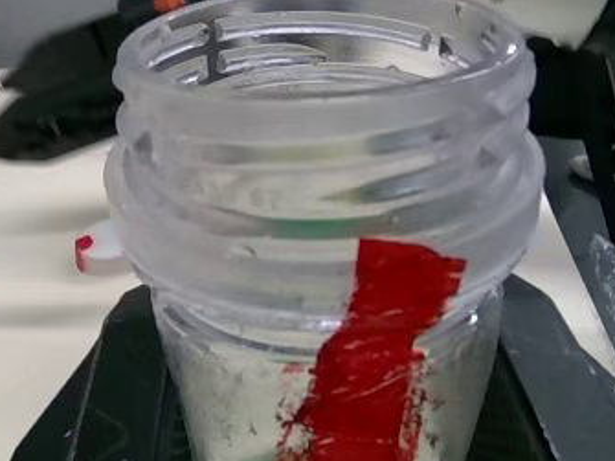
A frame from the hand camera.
> More than 550 millimetres between the camera and the surface at [584, 6]? Yes or no?
No.
> Let me check the distance from the surface at [74, 219] to the surface at [131, 8]. Measure in mm. No need to be exact.
Approx. 176 millimetres.
> I'd like to know which is nearer the camera: the surface at [560, 333] or the surface at [13, 129].
The surface at [560, 333].
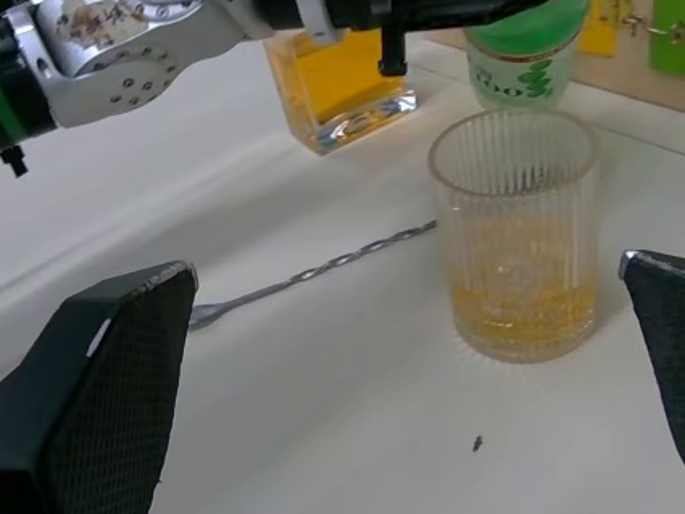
> More than 200 millimetres between the camera and the surface at [671, 103]? Yes or no?
Yes.
> Let me check the distance from the surface at [336, 501] to the surface at [510, 42]. Measure in mm. No need to be exact.
Approx. 230 millimetres.
> I'd like to know which is nearer the camera: the surface at [242, 149] or the surface at [336, 501].
The surface at [336, 501].
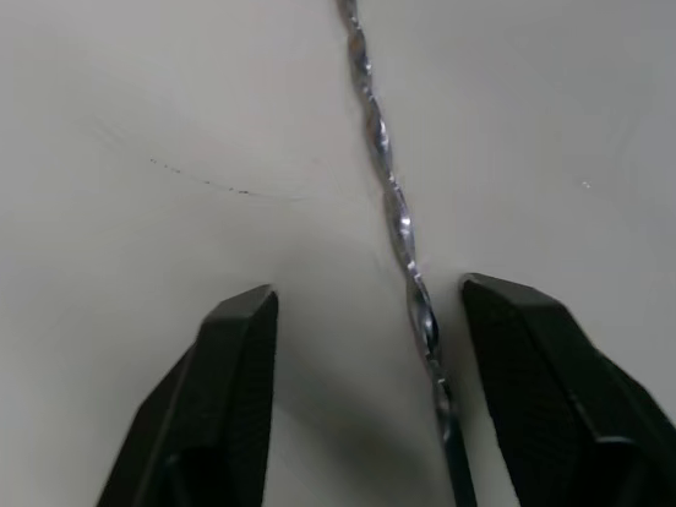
> More than 200 millimetres between the camera and the surface at [321, 435]? Yes or no?
No.
> Let me check the distance from the surface at [437, 304] to the surface at [484, 304]. Measure in mm. No need to be exact.
Approx. 16 millimetres.
